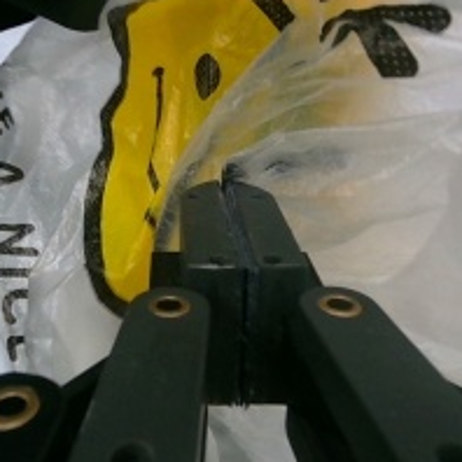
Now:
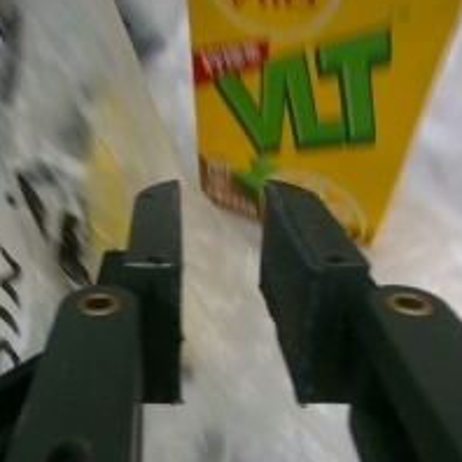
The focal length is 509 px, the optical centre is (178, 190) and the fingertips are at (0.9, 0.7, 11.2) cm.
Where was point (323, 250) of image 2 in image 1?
[263, 251]
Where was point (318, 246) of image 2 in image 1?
[259, 246]
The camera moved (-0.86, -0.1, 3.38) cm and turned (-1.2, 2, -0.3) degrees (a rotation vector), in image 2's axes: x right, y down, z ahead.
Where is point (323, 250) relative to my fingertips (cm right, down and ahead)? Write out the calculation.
Same point in image 1: (263, 251)
Lens distortion: small
Without the rotation = (263, 251) rotated by (1.2, -2, 0.3) degrees = (244, 240)
Shift in x = 244 - 323 = -79 px
Pixels from centre = 244 - 178 = 66 px
Depth = (focal length · move right - pixels from centre · move ahead) / shift = (509 · (-0.86) - 66 · 3.38) / (-79) = (-437.74 - 223.08) / (-79) = -660.82 / (-79) = 8.4 cm
Right of the camera = (x - centre x) · depth / focal length = (323 - 178) · 8.4 / 509 = 2.4 cm
Down from the camera = (y - centre y) · depth / focal length = (250 - 190) · 8.4 / 509 = 1.0 cm
From the fingertips = (right, down, depth) - fingertips = (2.4, 1.0, 8.4) - (0.9, 0.7, 11.2) = (1.5, 0.3, -2.8) cm
If I closed now, would that point be between the fingertips? maybe
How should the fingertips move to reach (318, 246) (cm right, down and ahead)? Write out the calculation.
Same point in image 1: (259, 246)
Lens distortion: small
Without the rotation = (259, 246) rotated by (1.2, -2, 0.3) degrees = (240, 235)
Shift in x = 240 - 318 = -78 px
Pixels from centre = 240 - 178 = 62 px
Depth = (focal length · move right - pixels from centre · move ahead) / shift = (509 · (-0.86) - 62 · 3.38) / (-78) = (-437.74 - 209.56) / (-78) = -647.3 / (-78) = 8.3 cm
Right of the camera = (x - centre x) · depth / focal length = (318 - 178) · 8.3 / 509 = 2.3 cm
Down from the camera = (y - centre y) · depth / focal length = (246 - 190) · 8.3 / 509 = 0.9 cm
From the fingertips = (right, down, depth) - fingertips = (2.3, 0.9, 8.3) - (0.9, 0.7, 11.2) = (1.4, 0.2, -2.9) cm
If I closed now, would that point be between the fingertips? maybe
